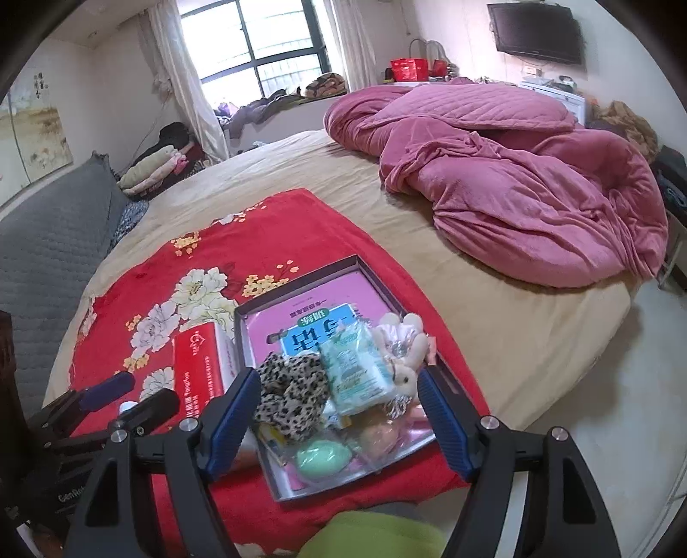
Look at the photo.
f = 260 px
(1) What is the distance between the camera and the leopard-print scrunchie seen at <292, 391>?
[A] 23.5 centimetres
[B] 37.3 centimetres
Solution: A
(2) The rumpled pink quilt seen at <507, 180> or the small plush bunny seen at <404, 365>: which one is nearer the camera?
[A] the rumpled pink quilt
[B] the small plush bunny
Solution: B
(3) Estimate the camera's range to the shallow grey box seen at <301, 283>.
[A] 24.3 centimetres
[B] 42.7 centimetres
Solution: B
